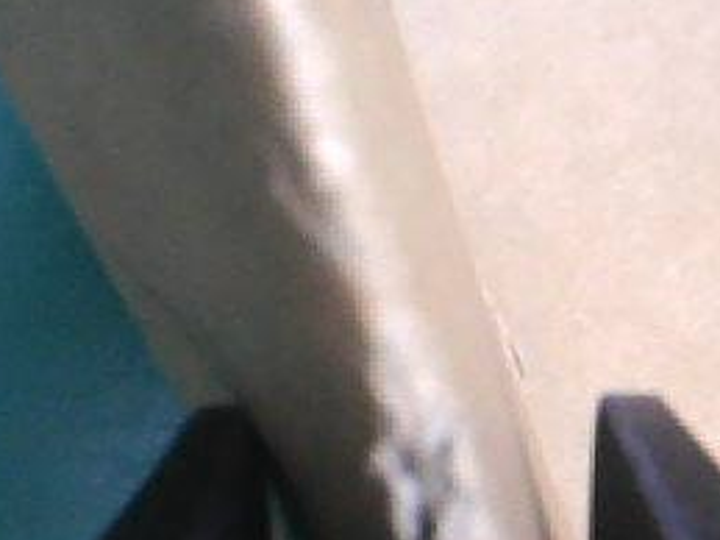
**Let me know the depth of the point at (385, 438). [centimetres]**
roughly 9.6 cm

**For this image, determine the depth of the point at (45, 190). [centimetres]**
roughly 24.8 cm

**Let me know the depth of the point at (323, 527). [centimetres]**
roughly 11.2 cm

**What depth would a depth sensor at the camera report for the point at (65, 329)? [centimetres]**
roughly 25.1 cm

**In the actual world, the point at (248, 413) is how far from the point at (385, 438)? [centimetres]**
roughly 2.3 cm

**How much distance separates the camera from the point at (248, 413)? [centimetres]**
roughly 11.6 cm

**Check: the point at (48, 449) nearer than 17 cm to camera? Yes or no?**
no

